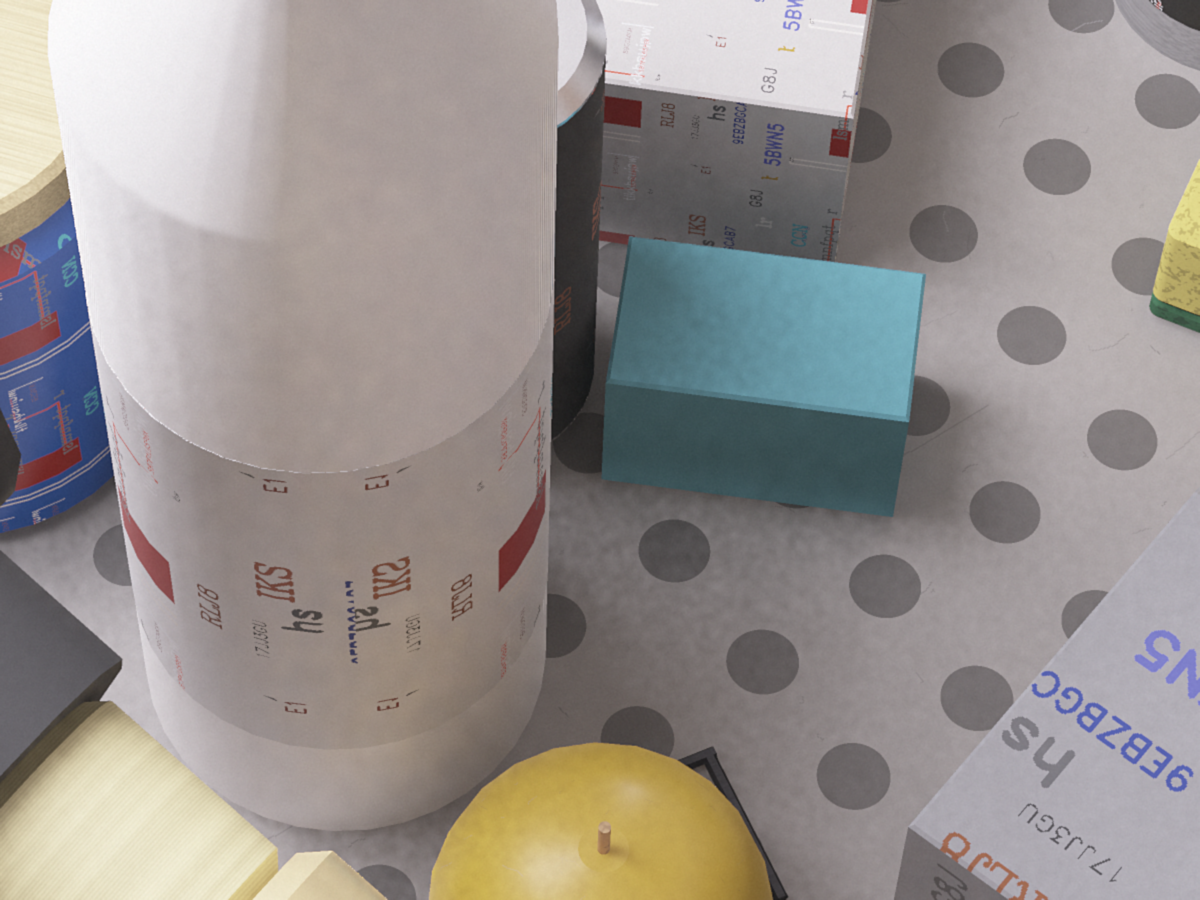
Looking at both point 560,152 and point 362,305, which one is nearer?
point 362,305

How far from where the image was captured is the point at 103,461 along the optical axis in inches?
36.61

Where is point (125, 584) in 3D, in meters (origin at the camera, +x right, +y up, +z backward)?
(-0.105, -0.030, -0.932)

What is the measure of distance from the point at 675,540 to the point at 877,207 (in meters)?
0.102

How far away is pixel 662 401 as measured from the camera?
2.998ft

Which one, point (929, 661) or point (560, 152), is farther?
point (929, 661)

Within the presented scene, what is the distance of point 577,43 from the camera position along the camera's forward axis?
2.769ft

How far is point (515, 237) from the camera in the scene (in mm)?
737

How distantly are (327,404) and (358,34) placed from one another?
8.8 centimetres

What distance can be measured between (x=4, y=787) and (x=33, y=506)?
26.2 cm

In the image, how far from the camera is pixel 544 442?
82.5 centimetres

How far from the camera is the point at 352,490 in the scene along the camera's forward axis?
775 millimetres

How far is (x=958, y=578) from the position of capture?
3.074ft

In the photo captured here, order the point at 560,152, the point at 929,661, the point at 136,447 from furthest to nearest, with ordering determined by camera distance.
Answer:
1. the point at 929,661
2. the point at 560,152
3. the point at 136,447

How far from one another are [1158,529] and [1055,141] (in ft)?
0.350

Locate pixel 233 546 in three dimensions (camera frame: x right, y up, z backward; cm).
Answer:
(-7.0, -1.8, -79.9)

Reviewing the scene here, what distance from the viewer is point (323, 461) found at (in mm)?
765

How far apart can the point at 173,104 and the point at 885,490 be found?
11.12 inches

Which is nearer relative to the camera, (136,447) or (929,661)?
(136,447)

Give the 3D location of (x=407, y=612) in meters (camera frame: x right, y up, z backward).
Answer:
(-0.038, -0.032, -0.822)

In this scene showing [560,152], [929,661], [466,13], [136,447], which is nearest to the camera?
[466,13]

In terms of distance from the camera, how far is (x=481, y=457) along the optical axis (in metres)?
0.789

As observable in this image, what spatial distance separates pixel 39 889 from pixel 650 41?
12.72 inches
